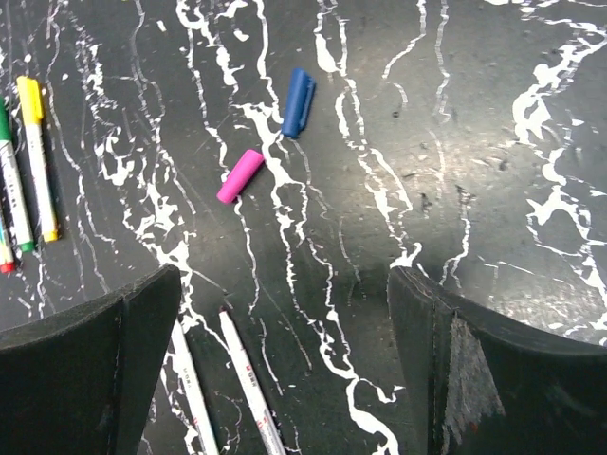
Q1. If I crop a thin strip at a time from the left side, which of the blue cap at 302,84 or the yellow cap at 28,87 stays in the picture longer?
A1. the blue cap

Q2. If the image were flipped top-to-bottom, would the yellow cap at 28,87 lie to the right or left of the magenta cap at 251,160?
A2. left

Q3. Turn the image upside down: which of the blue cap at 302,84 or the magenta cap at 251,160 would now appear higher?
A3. the magenta cap

